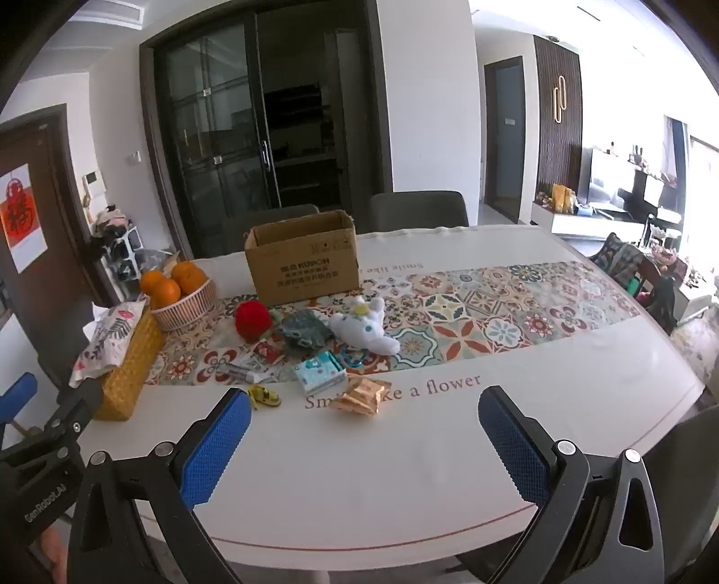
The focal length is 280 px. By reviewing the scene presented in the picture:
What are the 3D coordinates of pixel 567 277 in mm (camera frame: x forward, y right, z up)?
(611, 561, 88)

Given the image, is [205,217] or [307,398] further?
[205,217]

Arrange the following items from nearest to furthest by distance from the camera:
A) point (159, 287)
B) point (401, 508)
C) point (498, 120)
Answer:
point (401, 508), point (159, 287), point (498, 120)

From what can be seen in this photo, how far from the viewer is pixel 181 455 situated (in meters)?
0.061

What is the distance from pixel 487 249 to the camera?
0.761m

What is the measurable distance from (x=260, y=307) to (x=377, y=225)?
22.16 inches

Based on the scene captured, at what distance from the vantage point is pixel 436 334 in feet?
1.630

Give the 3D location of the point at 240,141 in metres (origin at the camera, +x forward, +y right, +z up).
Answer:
(1.394, -0.784, 1.066)

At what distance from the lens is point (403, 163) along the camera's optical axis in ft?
4.915

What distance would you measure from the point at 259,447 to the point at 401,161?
162.6 cm

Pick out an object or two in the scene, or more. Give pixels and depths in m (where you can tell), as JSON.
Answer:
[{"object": "white plush", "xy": [363, 326], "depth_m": 0.456}, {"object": "grey-green plush", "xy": [304, 334], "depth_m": 0.458}, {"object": "open cardboard box", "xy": [304, 261], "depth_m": 0.558}, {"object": "yellow toy", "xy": [264, 398], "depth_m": 0.391}, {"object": "tissue pack", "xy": [320, 376], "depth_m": 0.405}, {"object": "woven tissue box", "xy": [126, 360]}]

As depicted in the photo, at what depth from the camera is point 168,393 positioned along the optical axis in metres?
0.416

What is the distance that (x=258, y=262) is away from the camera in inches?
20.95

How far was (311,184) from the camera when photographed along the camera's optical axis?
178.6cm

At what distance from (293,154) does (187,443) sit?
195.9 centimetres

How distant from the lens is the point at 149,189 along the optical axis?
4.450 feet

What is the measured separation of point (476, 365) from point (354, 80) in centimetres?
182.1

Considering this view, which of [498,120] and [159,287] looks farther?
[498,120]
